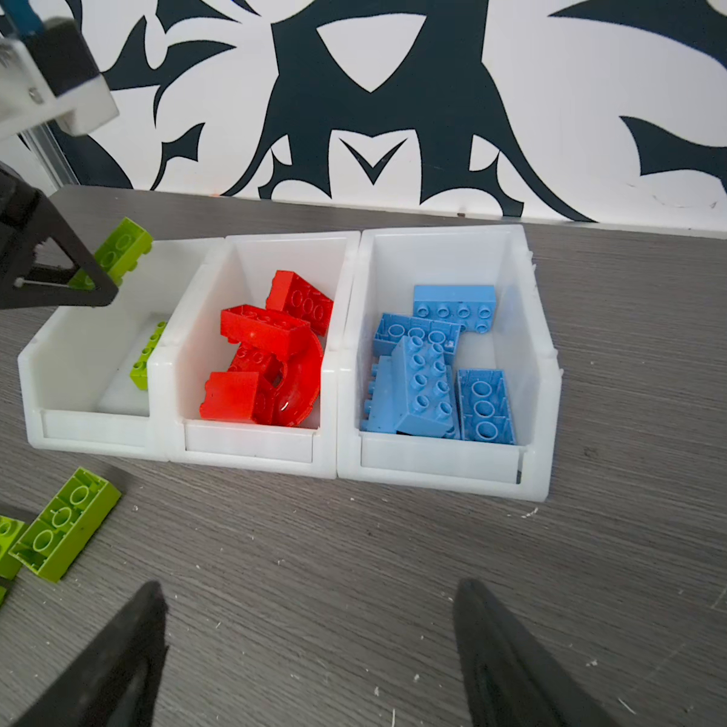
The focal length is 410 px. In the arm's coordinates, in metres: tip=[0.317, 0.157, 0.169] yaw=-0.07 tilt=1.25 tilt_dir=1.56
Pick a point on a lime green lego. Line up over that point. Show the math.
Lime green lego: pixel (53, 538)
Going straight down, the gripper lands at: (370, 704)
Gap right in the picture ~ -0.198 m
Gap up in the picture ~ 0.085 m
Picture right, in the arm's axes = (cos(yaw), sin(yaw)) = (cos(-0.07), sin(-0.07)) = (0.998, -0.070)
Picture up, in the arm's axes = (-sin(yaw), cos(yaw)) = (0.070, 0.998)
Move = gap right * picture right + gap up * picture up = -0.198 * (0.998, -0.070) + 0.085 * (0.070, 0.998) = (-0.192, 0.099) m
Goal = tip + move = (0.317, 0.157) + (-0.192, 0.099) = (0.125, 0.256) m
Distance to move = sqrt((-0.192)**2 + 0.099**2) = 0.216 m
Already lined up (within 0.02 m)? 0.216 >= 0.02, so no
